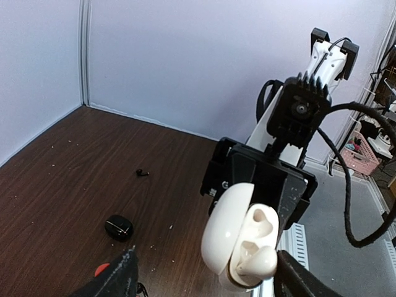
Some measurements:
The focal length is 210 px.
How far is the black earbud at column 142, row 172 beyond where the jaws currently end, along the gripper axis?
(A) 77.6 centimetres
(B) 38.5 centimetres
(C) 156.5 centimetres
(B) 38.5 centimetres
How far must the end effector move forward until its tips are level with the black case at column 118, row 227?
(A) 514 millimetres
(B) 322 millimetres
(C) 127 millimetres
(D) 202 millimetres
(D) 202 millimetres
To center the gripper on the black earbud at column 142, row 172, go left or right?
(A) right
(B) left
(B) left
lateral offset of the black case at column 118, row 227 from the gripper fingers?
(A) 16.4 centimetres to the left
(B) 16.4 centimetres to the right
(A) 16.4 centimetres to the left
